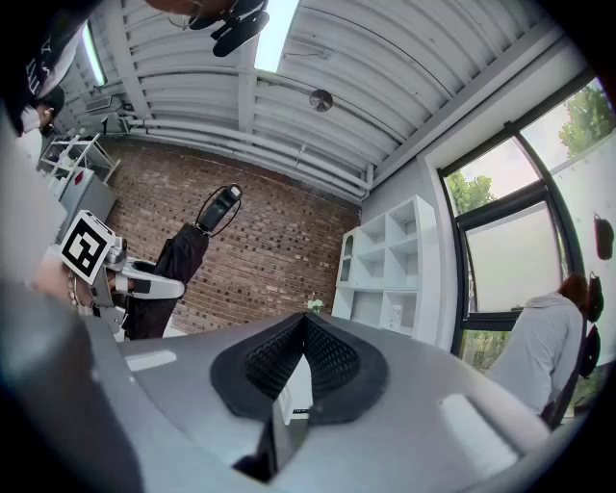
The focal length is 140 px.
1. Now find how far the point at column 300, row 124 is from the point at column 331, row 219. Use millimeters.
About 1207 millimeters, straight-line.
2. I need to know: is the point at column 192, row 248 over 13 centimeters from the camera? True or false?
True.
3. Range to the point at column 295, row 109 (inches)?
About 49.8 inches from the camera.
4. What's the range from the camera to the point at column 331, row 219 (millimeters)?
Its depth is about 1852 millimeters.
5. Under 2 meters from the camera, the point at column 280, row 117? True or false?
True.
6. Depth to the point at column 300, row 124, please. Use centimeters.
Looks like 140.3 centimeters.
